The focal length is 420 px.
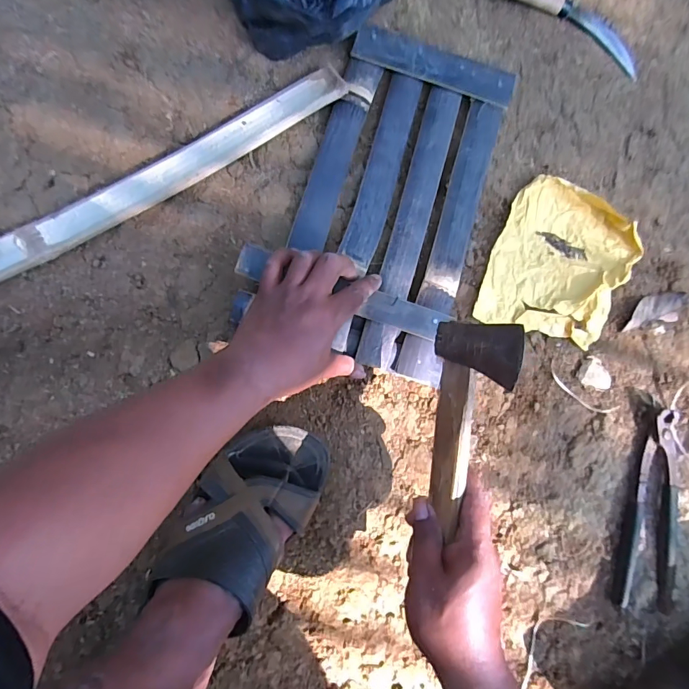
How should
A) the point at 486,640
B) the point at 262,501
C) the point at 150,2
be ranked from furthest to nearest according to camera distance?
the point at 150,2 → the point at 262,501 → the point at 486,640

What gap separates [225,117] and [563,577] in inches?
23.83

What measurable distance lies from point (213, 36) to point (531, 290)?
1.425 feet

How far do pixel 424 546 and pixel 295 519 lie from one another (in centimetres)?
12.4

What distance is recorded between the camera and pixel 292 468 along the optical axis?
0.422 m

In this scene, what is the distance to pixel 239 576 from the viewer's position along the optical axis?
36.5 cm

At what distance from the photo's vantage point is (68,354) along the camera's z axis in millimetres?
427

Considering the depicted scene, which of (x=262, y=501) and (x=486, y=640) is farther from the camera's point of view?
(x=262, y=501)

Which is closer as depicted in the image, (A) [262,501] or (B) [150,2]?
(A) [262,501]

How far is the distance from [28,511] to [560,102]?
593mm

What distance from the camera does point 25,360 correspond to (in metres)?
0.419

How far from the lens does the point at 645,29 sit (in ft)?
1.630

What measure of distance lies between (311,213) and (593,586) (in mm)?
497

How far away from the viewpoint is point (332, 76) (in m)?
0.438

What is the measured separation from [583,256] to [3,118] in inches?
24.64

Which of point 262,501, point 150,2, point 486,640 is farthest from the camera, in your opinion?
point 150,2

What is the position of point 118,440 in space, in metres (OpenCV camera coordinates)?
(-0.128, 0.054, 0.240)

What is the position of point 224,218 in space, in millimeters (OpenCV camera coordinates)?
(-125, -131, 443)

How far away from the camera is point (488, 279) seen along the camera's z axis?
0.455 meters

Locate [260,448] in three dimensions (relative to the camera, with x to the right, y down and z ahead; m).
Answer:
(-0.084, 0.104, 0.423)

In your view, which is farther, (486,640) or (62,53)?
(62,53)

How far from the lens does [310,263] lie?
379 millimetres

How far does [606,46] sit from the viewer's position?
1.600ft
